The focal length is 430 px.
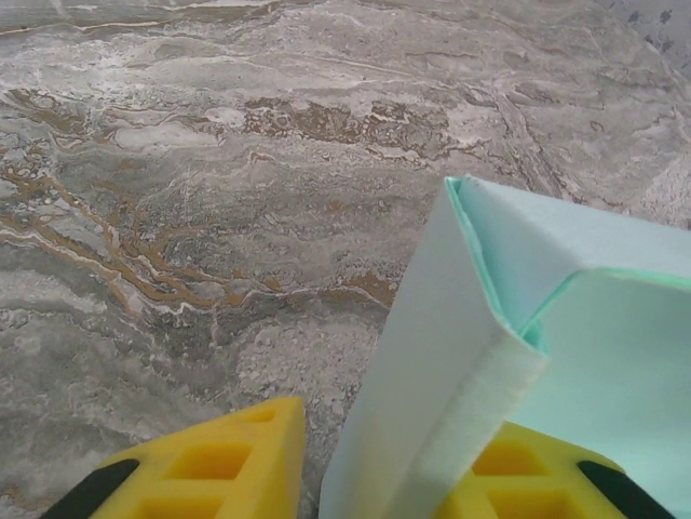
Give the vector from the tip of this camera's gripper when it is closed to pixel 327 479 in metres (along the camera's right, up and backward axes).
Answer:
(-0.008, -0.024, -0.020)

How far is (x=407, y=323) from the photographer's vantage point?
0.240 ft

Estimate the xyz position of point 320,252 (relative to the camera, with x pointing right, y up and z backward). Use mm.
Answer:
(-12, 3, -172)

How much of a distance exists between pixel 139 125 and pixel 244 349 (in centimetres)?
10.6

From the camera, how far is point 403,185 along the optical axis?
208mm

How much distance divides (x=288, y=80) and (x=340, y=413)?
168mm

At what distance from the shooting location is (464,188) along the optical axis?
0.07 m

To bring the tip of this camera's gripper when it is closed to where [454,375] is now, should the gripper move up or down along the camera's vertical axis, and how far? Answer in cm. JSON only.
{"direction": "up", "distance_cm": 2.1}

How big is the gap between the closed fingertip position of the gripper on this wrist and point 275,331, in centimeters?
6.2

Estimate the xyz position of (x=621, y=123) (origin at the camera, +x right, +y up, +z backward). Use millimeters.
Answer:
(211, 106, -327)

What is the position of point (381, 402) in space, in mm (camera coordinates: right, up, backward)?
(6, -26, -77)

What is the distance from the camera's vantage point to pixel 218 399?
13.1 centimetres

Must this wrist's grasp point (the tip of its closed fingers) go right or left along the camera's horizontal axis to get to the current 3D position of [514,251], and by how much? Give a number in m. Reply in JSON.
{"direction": "right", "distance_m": 0.019}

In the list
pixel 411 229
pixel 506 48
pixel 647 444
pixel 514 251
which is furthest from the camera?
pixel 506 48

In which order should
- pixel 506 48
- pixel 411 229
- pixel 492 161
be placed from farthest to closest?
pixel 506 48 → pixel 492 161 → pixel 411 229

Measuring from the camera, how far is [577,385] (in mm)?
96

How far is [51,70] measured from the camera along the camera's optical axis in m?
0.17

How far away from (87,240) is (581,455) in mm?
152

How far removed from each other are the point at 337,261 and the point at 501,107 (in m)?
0.18

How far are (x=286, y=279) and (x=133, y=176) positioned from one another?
0.233 ft

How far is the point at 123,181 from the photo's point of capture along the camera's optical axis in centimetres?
15.9

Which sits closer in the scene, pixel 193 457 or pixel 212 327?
pixel 193 457

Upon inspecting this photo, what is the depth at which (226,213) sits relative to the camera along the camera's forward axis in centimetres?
16.6

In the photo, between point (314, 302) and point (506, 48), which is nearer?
point (314, 302)

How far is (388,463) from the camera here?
2.69 inches

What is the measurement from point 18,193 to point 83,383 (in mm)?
72

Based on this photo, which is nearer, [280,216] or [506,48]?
[280,216]
